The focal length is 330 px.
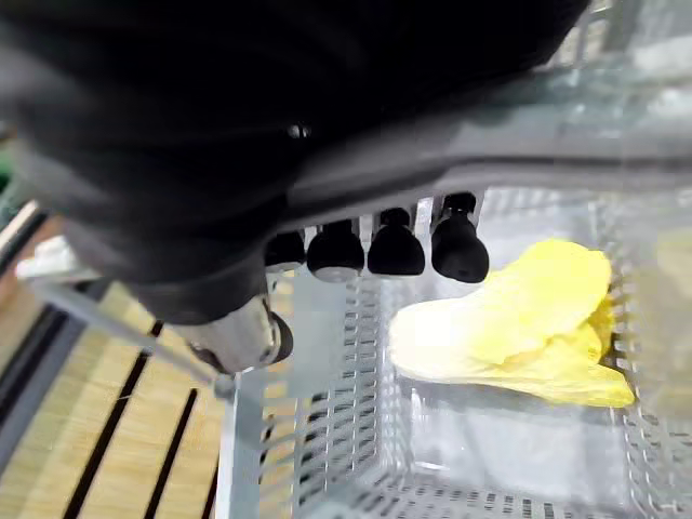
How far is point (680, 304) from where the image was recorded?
0.558 ft

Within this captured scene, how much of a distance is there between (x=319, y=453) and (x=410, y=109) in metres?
0.264

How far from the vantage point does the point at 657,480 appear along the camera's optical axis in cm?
21.1

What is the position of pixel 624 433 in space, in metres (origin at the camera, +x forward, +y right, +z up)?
(0.246, 0.219, -0.123)

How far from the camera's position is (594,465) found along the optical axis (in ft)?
0.823

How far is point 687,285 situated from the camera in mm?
164

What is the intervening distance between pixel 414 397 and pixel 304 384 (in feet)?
0.449

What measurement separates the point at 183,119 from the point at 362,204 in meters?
0.038

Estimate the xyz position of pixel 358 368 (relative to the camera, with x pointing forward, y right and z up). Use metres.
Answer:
(0.321, 0.021, -0.094)

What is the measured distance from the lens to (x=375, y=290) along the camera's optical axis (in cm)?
35.8

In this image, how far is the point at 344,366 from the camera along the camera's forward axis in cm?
30.3

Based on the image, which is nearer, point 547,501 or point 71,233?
point 71,233

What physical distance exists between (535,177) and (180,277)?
0.070 m

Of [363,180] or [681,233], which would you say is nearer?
[363,180]

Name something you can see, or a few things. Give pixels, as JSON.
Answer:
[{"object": "mesh floor", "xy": [508, 438]}]

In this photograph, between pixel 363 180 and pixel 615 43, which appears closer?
pixel 363 180

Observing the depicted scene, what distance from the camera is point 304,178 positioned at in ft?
0.217

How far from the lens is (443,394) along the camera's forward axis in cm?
32.3
